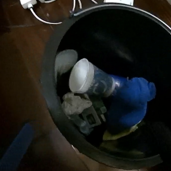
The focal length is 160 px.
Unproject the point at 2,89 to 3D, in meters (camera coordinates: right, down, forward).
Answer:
(-0.230, 0.014, 0.383)

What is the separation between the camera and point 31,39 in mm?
437

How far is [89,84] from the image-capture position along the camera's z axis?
0.306 m

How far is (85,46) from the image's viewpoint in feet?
0.989

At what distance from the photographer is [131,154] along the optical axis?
0.199 m

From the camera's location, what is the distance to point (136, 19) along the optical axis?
23.9cm

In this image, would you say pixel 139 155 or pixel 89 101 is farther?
pixel 89 101

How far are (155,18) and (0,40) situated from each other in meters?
0.430

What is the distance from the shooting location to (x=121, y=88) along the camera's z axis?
337 mm

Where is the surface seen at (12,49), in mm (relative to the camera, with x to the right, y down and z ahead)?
(-218, -105, 418)

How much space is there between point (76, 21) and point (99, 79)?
14.4 centimetres

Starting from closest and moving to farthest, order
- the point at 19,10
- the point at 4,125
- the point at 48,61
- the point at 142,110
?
the point at 48,61, the point at 142,110, the point at 4,125, the point at 19,10

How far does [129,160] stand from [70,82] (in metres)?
0.215

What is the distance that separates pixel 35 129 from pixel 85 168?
170 mm

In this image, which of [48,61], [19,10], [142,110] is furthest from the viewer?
[19,10]

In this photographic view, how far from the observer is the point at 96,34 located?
10.81 inches

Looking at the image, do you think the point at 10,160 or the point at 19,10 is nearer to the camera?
the point at 10,160

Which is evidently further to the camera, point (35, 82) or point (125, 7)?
point (35, 82)

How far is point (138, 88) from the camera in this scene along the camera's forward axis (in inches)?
12.33

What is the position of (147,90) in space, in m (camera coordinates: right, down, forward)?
(0.132, 0.012, 0.311)

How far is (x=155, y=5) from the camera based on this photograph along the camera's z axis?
54.8 centimetres

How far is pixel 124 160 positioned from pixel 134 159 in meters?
0.014

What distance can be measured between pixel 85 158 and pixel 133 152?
0.207m
